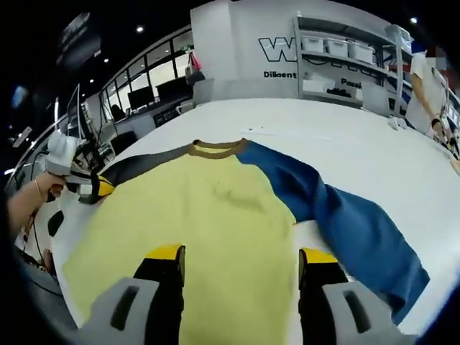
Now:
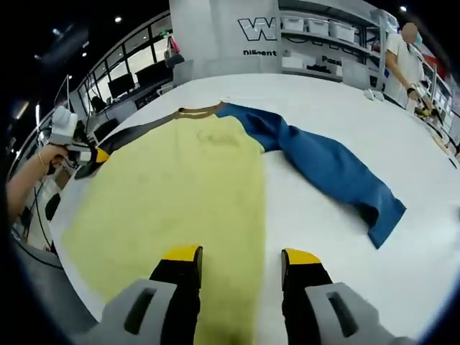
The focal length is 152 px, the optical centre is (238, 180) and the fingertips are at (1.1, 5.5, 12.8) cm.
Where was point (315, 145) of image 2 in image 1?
[356, 218]
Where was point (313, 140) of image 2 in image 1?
[354, 210]
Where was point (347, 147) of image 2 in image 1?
[385, 210]
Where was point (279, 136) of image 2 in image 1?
[315, 202]
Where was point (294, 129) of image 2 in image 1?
[334, 194]
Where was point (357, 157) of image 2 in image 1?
[393, 221]
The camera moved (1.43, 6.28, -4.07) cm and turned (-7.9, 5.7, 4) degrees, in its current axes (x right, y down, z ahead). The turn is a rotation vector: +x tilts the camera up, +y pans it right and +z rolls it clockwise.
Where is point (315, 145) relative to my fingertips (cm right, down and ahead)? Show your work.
Same point in image 1: (356, 218)
Lens distortion: too large to triangulate
Depth ≈ 18.9 cm
Right of the camera ≈ 10.8 cm
Down from the camera ≈ -4.8 cm
From the fingertips = (right, down, depth) - fingertips = (10.8, -4.8, 18.9) - (1.1, 5.5, 12.8) = (9.7, -10.3, 6.1) cm
Between the fingers? no
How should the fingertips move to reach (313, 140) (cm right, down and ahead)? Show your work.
Same point in image 1: (354, 210)
Lens distortion: too large to triangulate
Depth ≈ 19.7 cm
Right of the camera ≈ 10.9 cm
Down from the camera ≈ -5.8 cm
From the fingertips = (right, down, depth) - fingertips = (10.9, -5.8, 19.7) - (1.1, 5.5, 12.8) = (9.8, -11.3, 6.9) cm
Between the fingers? no
